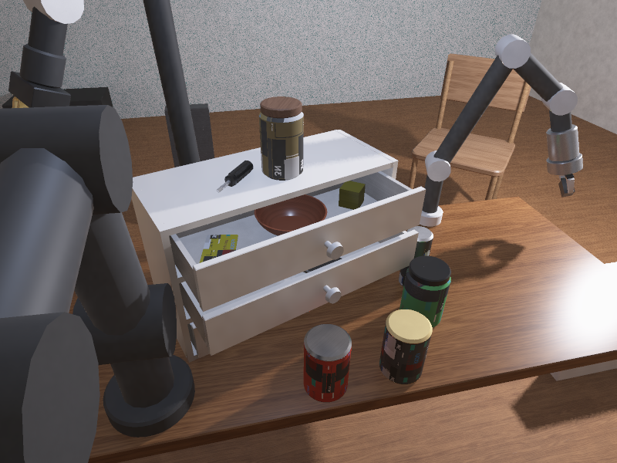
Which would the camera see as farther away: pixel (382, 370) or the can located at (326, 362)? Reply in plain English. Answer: My answer is pixel (382, 370).
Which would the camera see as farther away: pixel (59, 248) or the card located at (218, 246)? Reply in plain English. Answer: My answer is the card located at (218, 246).
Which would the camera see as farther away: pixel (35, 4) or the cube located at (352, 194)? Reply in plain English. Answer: My answer is the cube located at (352, 194).
